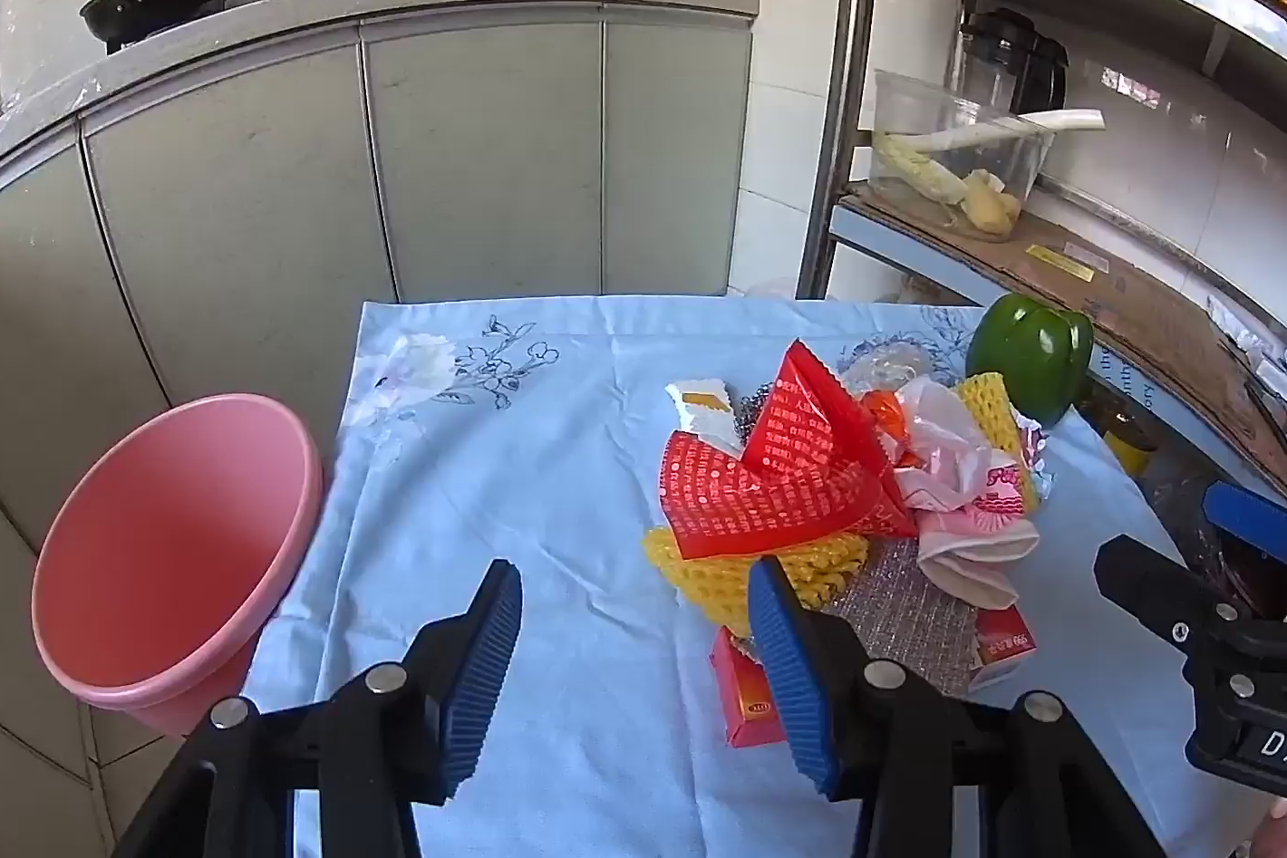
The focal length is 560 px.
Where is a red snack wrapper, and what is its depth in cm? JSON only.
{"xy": [810, 476], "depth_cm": 16.6}
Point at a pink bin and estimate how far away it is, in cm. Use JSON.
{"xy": [166, 562], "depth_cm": 30.5}
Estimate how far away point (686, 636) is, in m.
0.216
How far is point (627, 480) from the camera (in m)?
0.281
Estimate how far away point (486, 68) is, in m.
0.669
